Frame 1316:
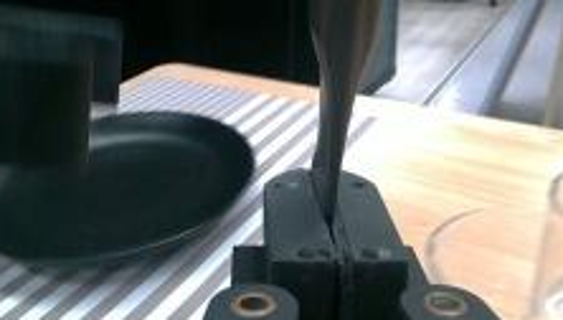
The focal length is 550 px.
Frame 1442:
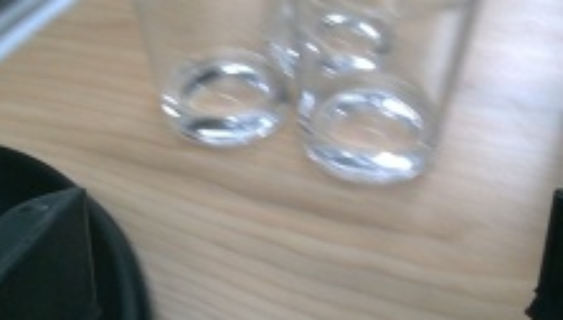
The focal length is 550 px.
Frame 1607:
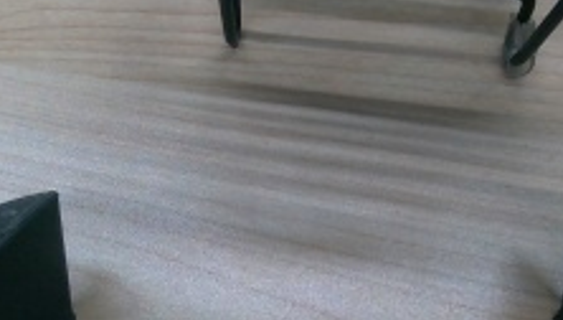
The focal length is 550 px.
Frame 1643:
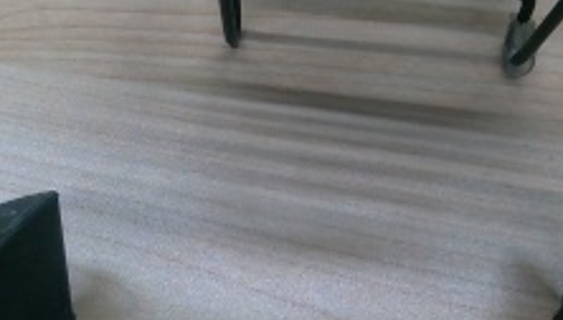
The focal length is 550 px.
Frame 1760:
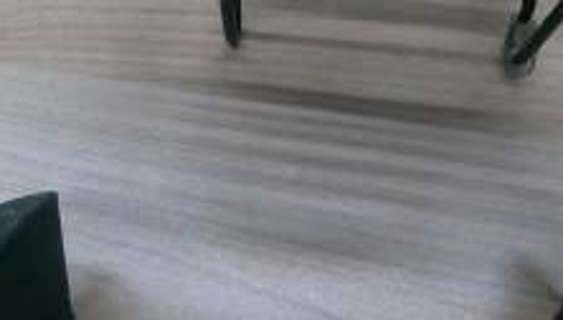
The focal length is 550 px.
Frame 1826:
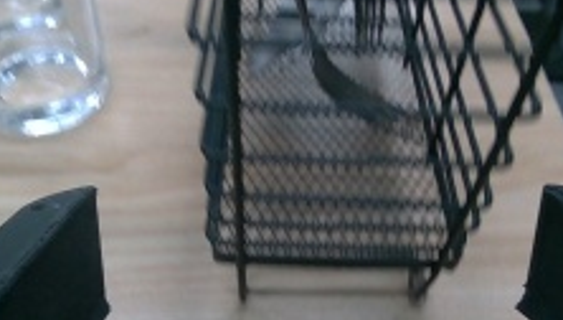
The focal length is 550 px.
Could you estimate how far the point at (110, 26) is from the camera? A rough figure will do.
1 foot
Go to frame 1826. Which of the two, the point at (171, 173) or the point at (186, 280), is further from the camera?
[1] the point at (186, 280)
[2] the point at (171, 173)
[2] the point at (171, 173)
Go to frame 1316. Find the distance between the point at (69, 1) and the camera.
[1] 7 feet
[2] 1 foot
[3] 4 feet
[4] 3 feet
[3] 4 feet
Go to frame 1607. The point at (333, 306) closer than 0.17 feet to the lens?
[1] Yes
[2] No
[2] No
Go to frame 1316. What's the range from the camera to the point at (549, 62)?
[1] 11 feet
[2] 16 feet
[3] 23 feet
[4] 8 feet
[4] 8 feet
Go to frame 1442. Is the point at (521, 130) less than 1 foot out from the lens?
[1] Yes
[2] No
[1] Yes
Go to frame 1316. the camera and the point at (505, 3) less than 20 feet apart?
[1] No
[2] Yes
[2] Yes
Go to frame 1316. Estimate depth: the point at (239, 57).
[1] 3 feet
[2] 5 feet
[2] 5 feet
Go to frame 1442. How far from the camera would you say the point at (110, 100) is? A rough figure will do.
1 foot
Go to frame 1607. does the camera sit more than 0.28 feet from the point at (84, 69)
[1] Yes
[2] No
[1] Yes
